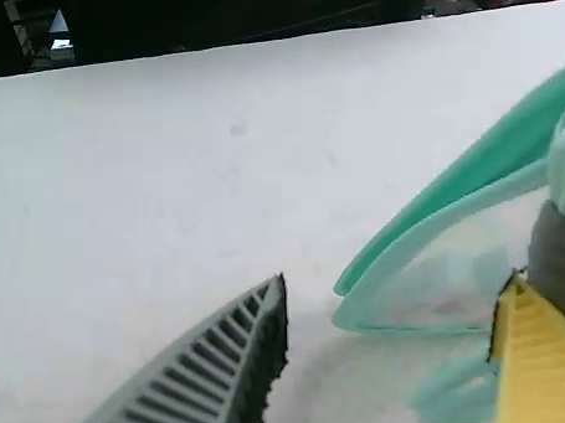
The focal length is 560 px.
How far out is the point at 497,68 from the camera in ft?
1.479

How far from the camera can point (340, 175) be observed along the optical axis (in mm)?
377

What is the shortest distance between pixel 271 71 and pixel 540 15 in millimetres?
263

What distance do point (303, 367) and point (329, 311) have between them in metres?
0.035

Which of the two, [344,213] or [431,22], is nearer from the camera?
[344,213]

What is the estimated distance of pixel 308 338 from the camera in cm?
29.8

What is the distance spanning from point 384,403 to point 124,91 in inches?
12.22

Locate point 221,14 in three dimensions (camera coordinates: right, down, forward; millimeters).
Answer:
(-67, -218, 615)

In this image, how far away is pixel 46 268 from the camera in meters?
0.340

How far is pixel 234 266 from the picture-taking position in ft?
1.091

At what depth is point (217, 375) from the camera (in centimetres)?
9.7

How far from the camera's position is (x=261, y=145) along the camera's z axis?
0.401 m

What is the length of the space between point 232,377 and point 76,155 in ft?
1.122

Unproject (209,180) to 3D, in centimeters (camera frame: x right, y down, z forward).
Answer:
(-4.9, -2.1, 38.0)

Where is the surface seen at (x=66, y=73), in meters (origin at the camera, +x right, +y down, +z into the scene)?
(-0.176, -0.113, 0.467)

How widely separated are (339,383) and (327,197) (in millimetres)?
125

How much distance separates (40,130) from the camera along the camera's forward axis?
42.3cm

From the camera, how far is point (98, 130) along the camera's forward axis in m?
0.420

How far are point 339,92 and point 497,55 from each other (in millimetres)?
147

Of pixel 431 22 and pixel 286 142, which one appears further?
pixel 431 22

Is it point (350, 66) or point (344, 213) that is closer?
point (344, 213)
